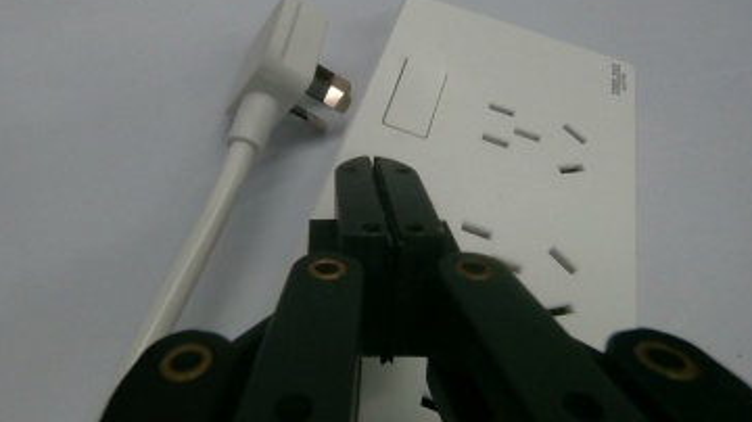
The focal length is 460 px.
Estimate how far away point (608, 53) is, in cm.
19.7
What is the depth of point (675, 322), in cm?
13.9
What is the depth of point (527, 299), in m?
0.065
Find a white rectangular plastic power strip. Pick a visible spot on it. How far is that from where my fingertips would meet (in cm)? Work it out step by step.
Where the fingertips would meet: pixel (362, 201), depth ≈ 11.4 cm
White rectangular plastic power strip: pixel (498, 107), depth ≈ 14.2 cm
Forward = object depth - fingertip depth = 14.2 - 11.4 = 2.8 cm
Right of the fingertips ≈ 4.5 cm
Down from the fingertips ≈ -2.8 cm
Total distance = √(forward² + right² + down²) = √(2.8² + 4.5² + (-2.8)²) = 6.0 cm
